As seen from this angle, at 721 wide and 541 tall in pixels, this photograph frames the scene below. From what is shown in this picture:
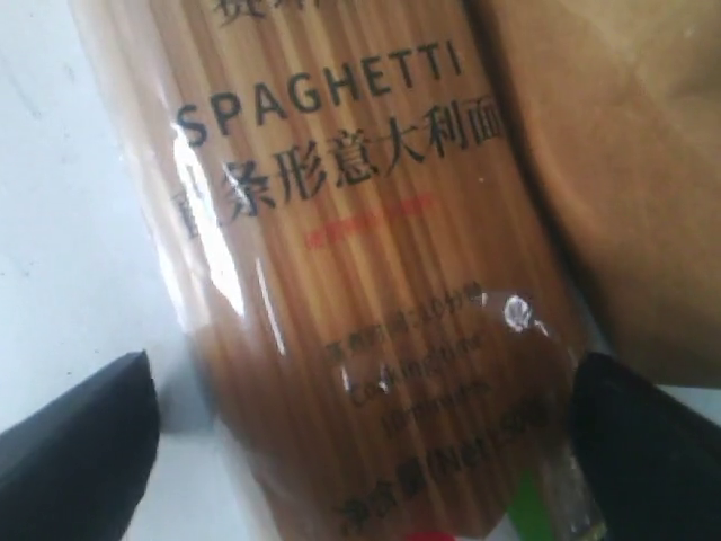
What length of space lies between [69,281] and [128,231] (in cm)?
1.7

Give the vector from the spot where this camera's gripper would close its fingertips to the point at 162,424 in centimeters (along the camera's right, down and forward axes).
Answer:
(-4.7, 1.0, 1.1)

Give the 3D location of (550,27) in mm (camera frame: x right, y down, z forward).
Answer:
(33, -38, 97)

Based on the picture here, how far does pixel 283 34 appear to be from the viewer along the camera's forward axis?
11.2 cm

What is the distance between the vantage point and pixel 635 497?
0.10 metres

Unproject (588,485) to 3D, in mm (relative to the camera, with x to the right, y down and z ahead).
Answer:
(47, 49, 114)

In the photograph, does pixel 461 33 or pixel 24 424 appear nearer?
pixel 24 424

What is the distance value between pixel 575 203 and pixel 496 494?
6.2 cm

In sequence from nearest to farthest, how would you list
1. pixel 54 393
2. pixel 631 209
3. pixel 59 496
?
pixel 59 496 < pixel 631 209 < pixel 54 393

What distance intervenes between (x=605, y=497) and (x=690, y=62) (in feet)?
0.26

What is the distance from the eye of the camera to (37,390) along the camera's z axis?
12.8cm

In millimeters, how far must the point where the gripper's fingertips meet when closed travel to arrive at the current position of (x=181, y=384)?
46

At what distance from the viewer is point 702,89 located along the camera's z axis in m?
0.08

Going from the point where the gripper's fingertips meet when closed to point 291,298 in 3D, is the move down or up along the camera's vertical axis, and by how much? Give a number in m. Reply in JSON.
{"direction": "up", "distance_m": 0.022}

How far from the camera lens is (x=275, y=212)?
4.22 inches

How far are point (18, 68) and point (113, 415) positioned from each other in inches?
3.55

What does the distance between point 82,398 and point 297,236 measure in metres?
0.05

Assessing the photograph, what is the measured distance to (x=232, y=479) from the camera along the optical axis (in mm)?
133

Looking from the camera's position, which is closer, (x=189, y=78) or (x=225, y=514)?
(x=189, y=78)

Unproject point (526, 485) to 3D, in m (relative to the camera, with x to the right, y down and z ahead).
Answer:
(0.034, 0.049, 0.114)

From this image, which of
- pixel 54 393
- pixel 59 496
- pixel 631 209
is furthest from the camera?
pixel 54 393

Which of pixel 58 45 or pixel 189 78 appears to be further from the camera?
pixel 58 45

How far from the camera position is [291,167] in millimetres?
109

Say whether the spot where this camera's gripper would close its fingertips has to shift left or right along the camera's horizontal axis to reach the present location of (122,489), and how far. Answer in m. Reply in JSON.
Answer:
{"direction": "left", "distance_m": 0.045}

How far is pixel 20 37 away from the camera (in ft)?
0.45

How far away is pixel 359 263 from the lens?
0.11m

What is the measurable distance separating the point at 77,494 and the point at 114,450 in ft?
0.04
